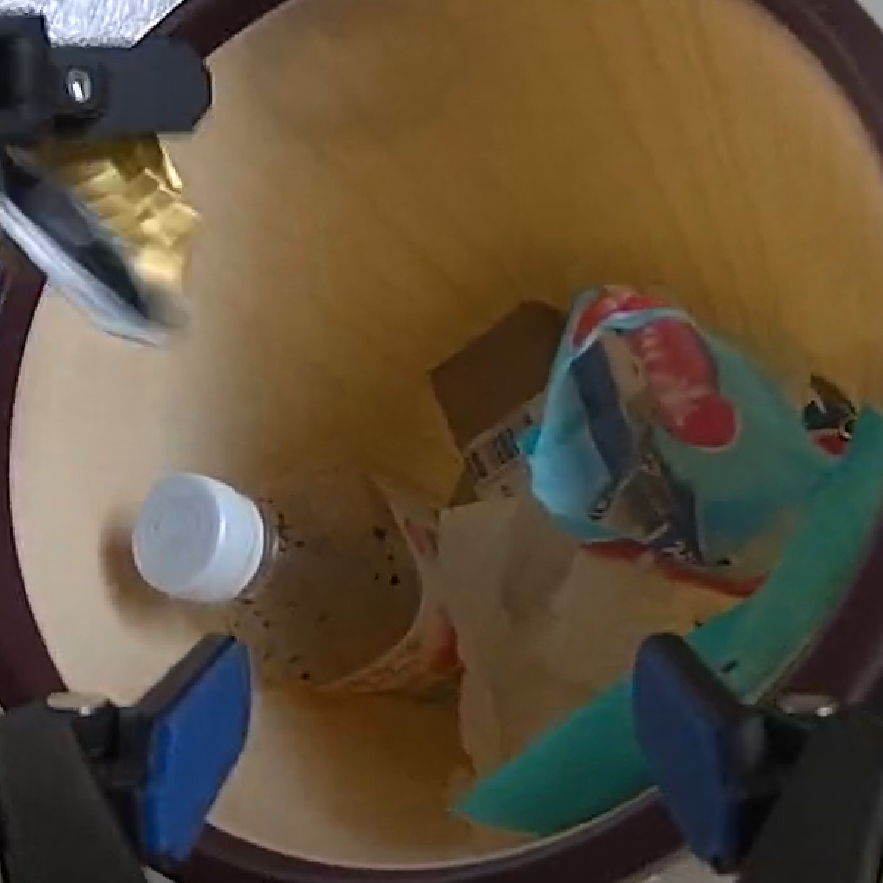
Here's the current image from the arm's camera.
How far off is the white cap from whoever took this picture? Roughly 26.6 cm
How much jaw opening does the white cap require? Roughly 3.5 cm
